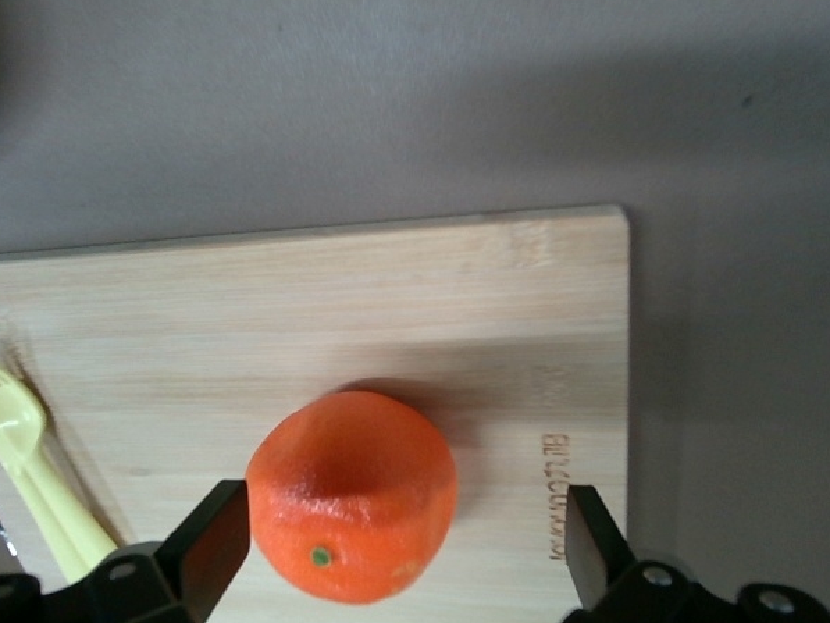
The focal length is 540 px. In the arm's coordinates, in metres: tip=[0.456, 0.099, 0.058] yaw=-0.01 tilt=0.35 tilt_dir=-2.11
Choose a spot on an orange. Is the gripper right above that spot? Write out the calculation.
Orange: pixel (355, 497)
Going straight down, the gripper lands at: (418, 484)
Offset right in the image ≈ -0.017 m
Offset up in the image ≈ 0.002 m
Image right, in the arm's axes = (cos(yaw), sin(yaw)) = (cos(-0.01), sin(-0.01)) = (1.000, -0.010)
Image up, in the arm's axes = (-sin(yaw), cos(yaw)) = (0.010, 1.000)
Move = offset right * image right + offset up * image up = -0.017 * (1.000, -0.010) + 0.002 * (0.010, 1.000) = (-0.017, 0.002) m
Target = tip + move = (0.456, 0.099) + (-0.017, 0.002) = (0.439, 0.101) m
Length of the move = sqrt((-0.017)^2 + 0.002^2) = 0.017 m
Lined up (within 0.02 m)? 0.017 < 0.02, so yes
